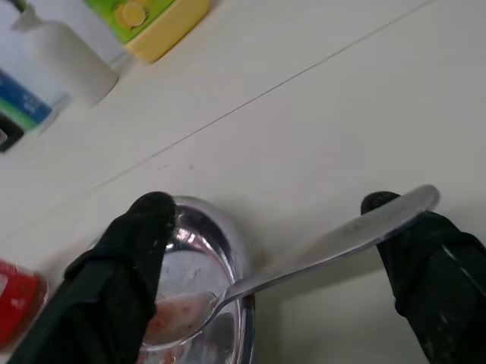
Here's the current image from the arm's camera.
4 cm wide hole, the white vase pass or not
no

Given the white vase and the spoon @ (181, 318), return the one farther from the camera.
the white vase

